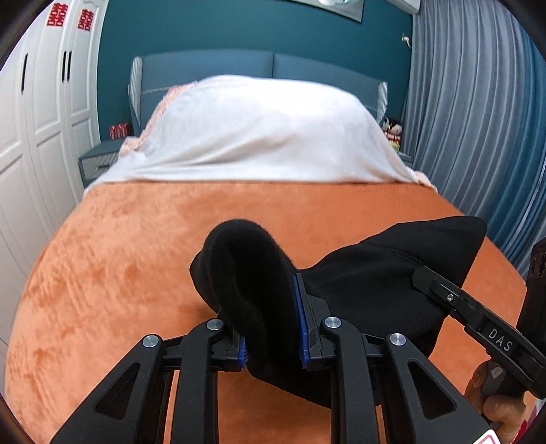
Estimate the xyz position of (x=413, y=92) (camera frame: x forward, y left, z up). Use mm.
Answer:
(1434, -1332, 1264)

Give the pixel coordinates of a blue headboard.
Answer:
(274,66)

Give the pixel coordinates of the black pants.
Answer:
[371,284]

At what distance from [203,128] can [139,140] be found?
0.477 m

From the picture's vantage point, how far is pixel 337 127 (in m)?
0.781

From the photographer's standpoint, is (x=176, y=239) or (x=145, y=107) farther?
(x=145, y=107)

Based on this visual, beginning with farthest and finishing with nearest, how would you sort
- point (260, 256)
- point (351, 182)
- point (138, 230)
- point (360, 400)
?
point (351, 182) → point (138, 230) → point (260, 256) → point (360, 400)

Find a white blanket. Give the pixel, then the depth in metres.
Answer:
[260, 136], 0.735 metres

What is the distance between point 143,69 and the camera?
0.964m

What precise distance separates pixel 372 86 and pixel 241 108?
1.302 m

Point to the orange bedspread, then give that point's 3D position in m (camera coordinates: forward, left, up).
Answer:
(136,274), at (0.359, 0.277, -0.103)

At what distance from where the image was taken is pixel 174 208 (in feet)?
1.852

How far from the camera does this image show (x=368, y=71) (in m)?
1.351

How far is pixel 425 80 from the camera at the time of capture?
48.28 inches

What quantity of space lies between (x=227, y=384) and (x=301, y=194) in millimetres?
587

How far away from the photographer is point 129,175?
68.4 cm

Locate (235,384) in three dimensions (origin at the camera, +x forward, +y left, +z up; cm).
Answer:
(22.8, 5.3, -22.2)

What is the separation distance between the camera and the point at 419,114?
1.426 m

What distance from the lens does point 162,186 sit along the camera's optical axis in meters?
0.664

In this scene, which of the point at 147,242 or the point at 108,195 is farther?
the point at 108,195

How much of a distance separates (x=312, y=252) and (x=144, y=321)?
0.371 metres
